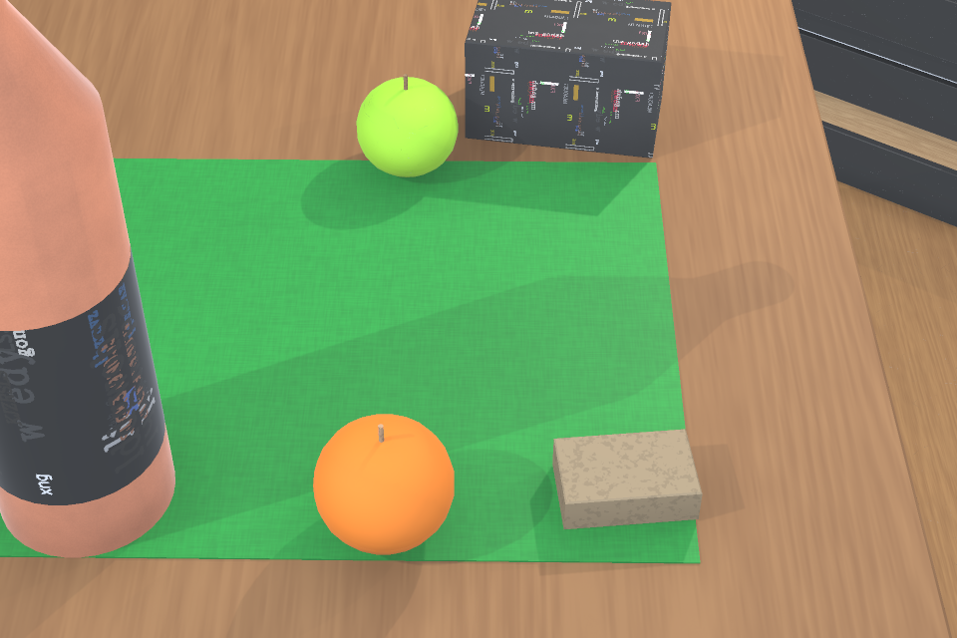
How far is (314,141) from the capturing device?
1026mm

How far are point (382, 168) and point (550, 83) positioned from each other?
0.12 metres

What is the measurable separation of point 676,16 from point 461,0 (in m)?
0.15

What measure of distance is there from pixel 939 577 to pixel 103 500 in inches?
50.01

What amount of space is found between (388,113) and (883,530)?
37.8 centimetres

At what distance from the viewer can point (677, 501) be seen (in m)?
0.79

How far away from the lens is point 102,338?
2.306 ft

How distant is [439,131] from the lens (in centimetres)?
96.5

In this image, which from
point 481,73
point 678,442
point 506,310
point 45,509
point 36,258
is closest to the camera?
point 36,258

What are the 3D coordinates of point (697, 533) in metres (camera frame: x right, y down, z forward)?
(0.109, 0.107, 0.798)

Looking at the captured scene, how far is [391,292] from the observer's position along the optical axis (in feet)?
3.03

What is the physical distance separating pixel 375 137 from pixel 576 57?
13.1 cm

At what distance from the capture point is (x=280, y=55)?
109.4 cm

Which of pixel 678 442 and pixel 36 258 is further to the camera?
pixel 678 442

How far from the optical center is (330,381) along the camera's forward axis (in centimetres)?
87.2

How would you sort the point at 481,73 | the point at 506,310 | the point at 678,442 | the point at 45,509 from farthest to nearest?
1. the point at 481,73
2. the point at 506,310
3. the point at 678,442
4. the point at 45,509

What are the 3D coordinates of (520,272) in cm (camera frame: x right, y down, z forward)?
(2.5, -2.7, 93.5)

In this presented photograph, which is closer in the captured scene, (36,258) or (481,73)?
(36,258)

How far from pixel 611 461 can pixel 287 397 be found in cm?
18.2

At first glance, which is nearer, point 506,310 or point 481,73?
point 506,310

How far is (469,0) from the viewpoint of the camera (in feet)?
3.75

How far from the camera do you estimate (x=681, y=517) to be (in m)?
0.80

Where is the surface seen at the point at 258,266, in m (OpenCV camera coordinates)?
(-0.128, -0.031, 0.938)
